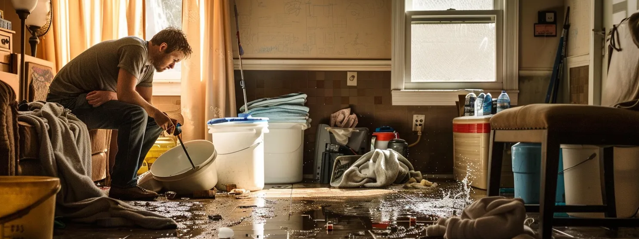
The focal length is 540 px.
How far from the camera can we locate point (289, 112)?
3.94 meters

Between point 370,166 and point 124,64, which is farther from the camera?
point 370,166

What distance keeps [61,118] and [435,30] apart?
2.89m

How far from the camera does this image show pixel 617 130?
5.66 feet

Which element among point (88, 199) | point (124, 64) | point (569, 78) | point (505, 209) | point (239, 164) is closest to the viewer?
point (505, 209)

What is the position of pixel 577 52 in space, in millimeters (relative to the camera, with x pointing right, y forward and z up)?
(1875, 4008, 488)

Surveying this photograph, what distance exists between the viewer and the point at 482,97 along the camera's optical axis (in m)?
3.68

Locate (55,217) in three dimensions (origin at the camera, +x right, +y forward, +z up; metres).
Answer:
(-0.99, 1.98, -0.37)

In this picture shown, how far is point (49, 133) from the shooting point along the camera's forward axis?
2.21 meters

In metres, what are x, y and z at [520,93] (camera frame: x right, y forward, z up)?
(1.55, 4.23, 0.20)

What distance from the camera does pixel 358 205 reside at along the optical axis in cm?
260

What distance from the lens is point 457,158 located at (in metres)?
3.89

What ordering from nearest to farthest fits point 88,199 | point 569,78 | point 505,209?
point 505,209, point 88,199, point 569,78

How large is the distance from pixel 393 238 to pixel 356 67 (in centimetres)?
258

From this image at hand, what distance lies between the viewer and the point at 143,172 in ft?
12.2

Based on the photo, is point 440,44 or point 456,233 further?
point 440,44

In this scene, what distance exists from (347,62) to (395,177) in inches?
42.0

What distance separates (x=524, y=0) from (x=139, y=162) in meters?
3.10

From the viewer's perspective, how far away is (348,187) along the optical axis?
11.3 feet

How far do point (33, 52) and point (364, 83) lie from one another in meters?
2.43

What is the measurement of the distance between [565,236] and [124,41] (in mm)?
2273

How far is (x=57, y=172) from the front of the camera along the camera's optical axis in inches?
84.4
